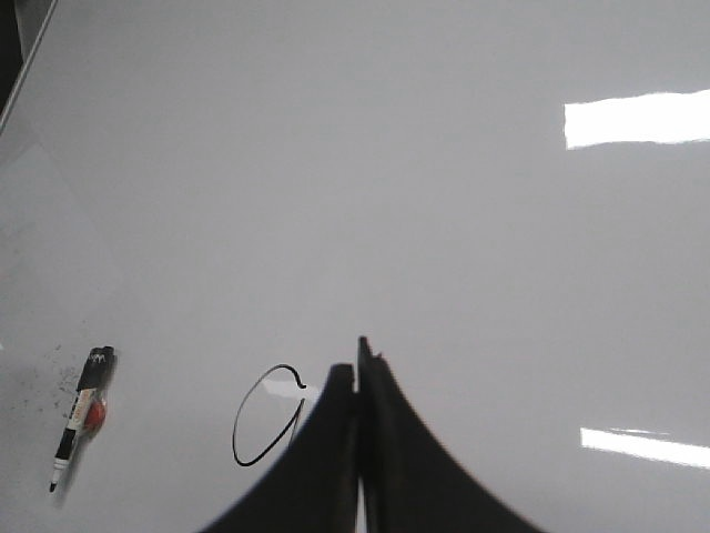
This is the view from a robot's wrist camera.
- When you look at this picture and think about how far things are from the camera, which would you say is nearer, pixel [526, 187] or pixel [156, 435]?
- Pixel [526, 187].
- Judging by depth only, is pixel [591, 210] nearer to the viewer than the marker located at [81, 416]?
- Yes.
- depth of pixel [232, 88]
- Approximately 66.4 centimetres.
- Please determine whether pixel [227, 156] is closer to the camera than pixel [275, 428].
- No.
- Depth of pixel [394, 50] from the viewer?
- Approximately 57.5 centimetres.
